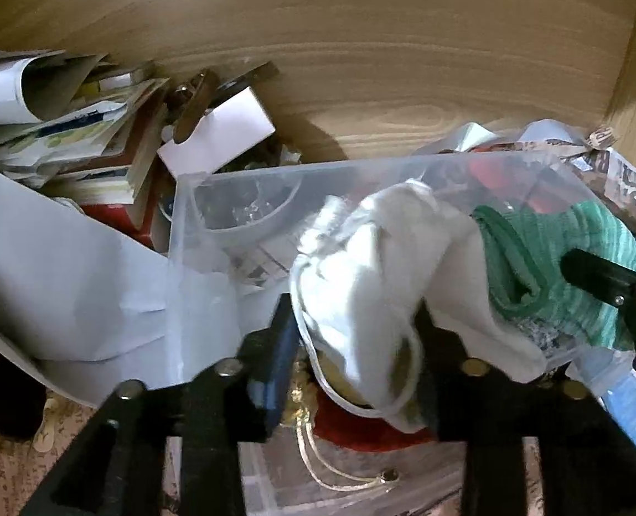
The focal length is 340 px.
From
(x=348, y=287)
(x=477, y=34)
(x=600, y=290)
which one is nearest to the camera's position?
(x=348, y=287)

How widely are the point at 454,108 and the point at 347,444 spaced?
29.4 cm

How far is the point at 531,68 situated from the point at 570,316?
26.8cm

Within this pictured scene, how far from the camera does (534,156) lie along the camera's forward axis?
206 mm

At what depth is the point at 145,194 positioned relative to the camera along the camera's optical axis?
20.1cm

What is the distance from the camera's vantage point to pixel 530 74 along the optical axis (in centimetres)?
25.8

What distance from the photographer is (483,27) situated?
220 millimetres

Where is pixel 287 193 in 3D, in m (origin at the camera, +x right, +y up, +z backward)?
(-0.018, 0.037, -0.195)

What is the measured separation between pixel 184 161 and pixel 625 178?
1.608 feet

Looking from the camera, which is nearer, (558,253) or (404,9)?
(558,253)

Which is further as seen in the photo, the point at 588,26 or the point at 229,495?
the point at 588,26

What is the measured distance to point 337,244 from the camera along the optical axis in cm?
10.3

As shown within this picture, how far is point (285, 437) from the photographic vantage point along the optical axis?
14.7 centimetres

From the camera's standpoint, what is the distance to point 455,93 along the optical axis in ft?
0.885

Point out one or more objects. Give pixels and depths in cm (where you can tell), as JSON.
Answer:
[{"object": "gold cord", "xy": [312, 464]}, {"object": "white drawstring cloth bag", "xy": [381, 270], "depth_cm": 9.3}, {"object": "clear plastic bin", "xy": [242, 192]}, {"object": "small box", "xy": [220, 131], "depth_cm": 19.0}]

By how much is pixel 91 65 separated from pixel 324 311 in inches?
9.08

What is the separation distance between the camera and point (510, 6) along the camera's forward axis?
0.202 m

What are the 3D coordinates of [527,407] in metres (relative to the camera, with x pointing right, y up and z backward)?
(0.051, -0.040, -0.067)
